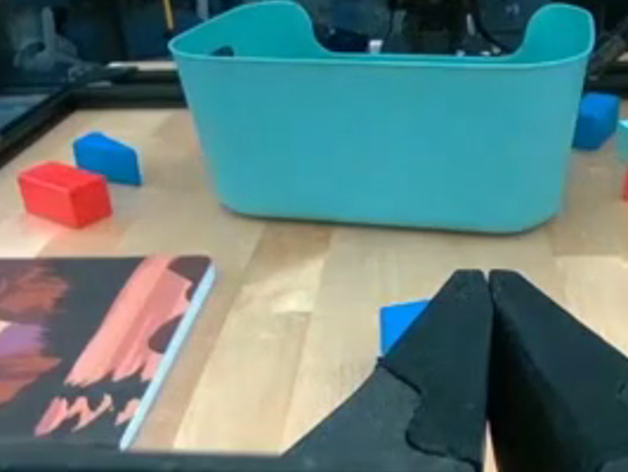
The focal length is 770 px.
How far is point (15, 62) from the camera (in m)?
3.582
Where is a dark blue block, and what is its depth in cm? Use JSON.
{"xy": [600, 105], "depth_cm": 65.7}
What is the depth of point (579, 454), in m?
0.061
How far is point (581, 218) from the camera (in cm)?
53.9
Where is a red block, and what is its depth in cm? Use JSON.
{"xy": [64, 192], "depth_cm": 53.0}
